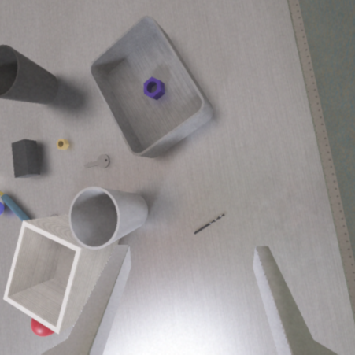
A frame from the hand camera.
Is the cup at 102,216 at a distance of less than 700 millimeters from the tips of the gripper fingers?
Yep.
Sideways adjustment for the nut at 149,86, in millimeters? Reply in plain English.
Laterally, the nut at 149,86 lies away from the gripper tips by 62 millimeters left.
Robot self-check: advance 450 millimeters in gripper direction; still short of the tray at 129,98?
Nope.
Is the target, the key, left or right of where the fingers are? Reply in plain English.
For alignment with the key, the direction of travel is left.
